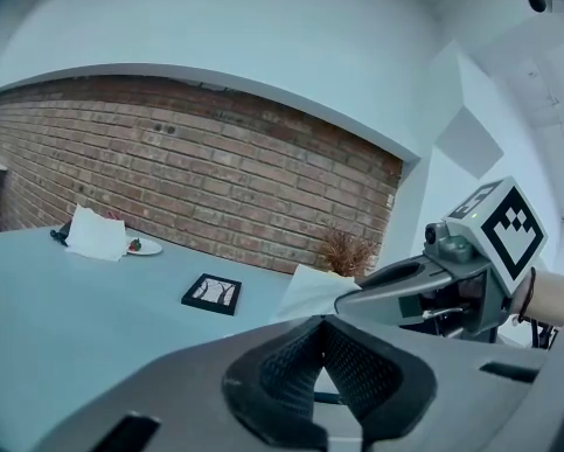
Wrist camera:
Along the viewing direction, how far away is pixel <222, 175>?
698 millimetres

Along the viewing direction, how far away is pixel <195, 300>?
348 millimetres

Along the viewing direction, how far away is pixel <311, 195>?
724 millimetres

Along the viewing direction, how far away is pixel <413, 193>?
621 millimetres

